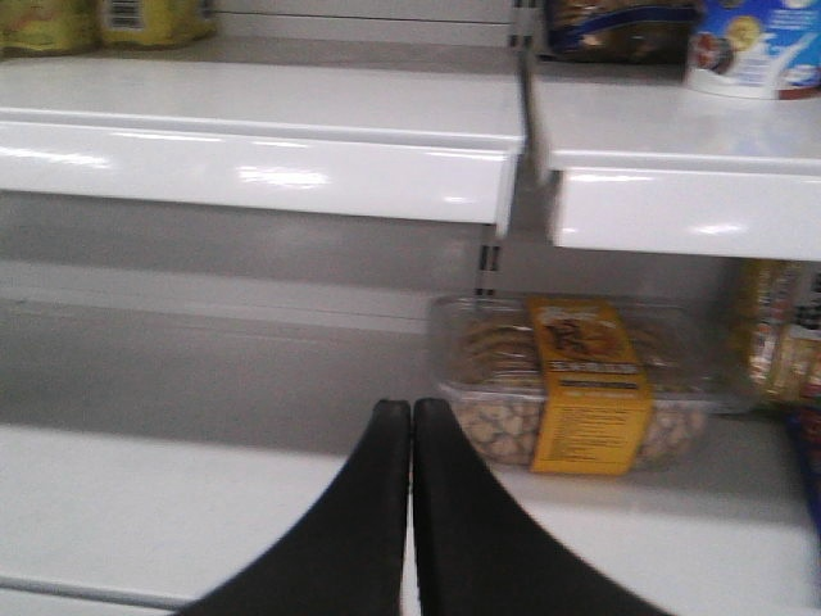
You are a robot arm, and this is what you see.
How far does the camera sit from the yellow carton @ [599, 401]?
44.4 centimetres

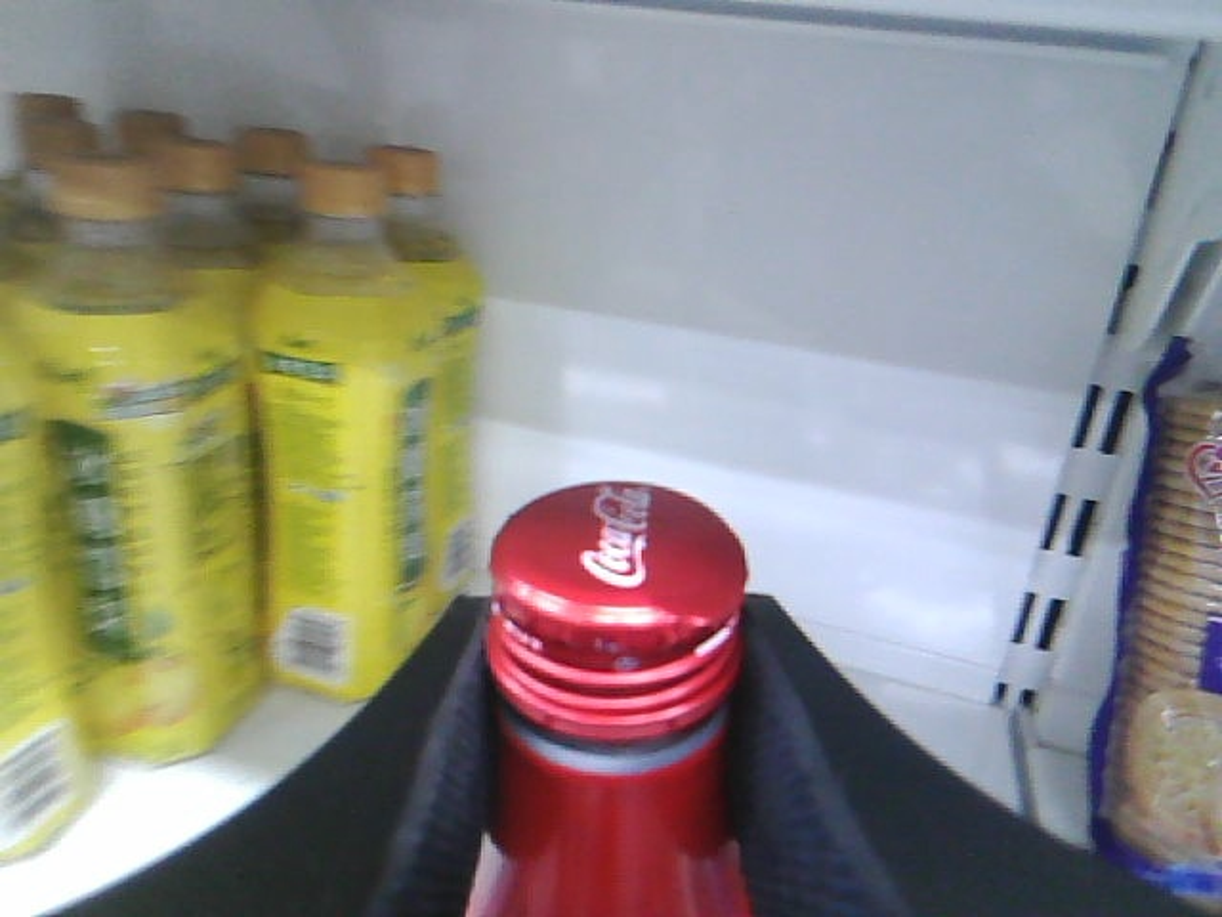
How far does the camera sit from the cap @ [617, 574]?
9.1 centimetres

